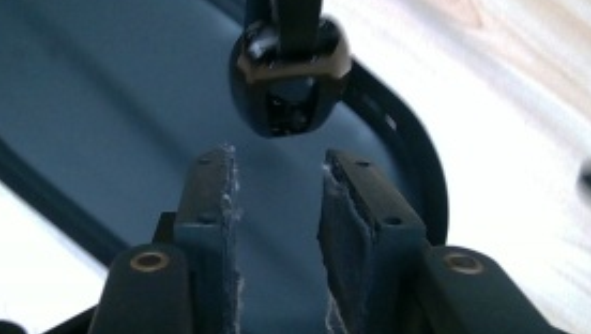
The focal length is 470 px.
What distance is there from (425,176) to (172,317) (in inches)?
8.30

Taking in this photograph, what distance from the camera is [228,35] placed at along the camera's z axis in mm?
256

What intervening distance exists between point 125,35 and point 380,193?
0.683 feet

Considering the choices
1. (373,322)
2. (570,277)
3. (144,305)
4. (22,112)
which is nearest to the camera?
(144,305)

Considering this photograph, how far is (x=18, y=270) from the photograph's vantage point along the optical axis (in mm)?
230

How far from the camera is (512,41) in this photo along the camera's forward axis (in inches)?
11.09

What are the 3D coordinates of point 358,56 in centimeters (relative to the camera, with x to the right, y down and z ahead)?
(3.5, -6.2, 26.8)

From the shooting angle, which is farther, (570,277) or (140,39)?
(570,277)

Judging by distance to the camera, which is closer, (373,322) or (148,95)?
(373,322)

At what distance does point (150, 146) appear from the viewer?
9.62 inches

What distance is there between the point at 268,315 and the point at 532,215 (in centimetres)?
15.5

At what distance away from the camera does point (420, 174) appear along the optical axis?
0.838 feet

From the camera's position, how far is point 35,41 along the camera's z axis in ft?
0.792

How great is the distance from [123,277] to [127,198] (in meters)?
0.185

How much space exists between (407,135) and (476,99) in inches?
2.06

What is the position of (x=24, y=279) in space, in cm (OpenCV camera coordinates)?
(-14.3, 6.0, 23.0)

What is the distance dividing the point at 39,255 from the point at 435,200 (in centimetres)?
20.9

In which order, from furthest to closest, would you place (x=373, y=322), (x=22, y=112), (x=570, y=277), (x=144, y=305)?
(x=570, y=277), (x=22, y=112), (x=373, y=322), (x=144, y=305)

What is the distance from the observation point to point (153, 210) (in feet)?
0.791

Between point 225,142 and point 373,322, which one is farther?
point 225,142

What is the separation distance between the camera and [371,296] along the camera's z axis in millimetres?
80

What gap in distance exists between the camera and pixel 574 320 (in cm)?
26.9

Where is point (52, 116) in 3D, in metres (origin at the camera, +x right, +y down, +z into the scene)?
(-0.132, -0.027, 0.239)
